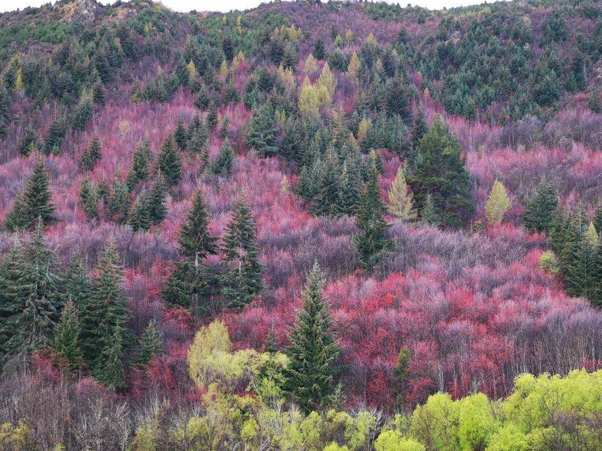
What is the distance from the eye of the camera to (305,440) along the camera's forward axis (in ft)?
185

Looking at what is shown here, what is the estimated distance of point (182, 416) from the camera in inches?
2361

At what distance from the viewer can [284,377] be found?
6853cm

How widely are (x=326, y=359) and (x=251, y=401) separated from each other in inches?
396

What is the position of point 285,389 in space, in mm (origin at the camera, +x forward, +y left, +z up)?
(68104, 1313, -15129)

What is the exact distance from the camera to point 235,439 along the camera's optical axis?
5769cm

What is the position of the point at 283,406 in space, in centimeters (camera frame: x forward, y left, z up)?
(6711, 148, -1644)

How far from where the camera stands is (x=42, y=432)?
63308 mm

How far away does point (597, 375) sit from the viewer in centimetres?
5596

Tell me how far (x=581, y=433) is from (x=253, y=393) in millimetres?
28914

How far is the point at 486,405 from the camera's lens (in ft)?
183

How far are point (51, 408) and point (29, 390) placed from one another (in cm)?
323

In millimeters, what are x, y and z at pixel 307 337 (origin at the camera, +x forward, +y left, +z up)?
(70278, -719, -10681)

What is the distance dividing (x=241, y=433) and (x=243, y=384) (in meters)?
14.5

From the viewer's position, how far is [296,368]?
2729 inches

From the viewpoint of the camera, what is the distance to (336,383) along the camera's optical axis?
7737cm
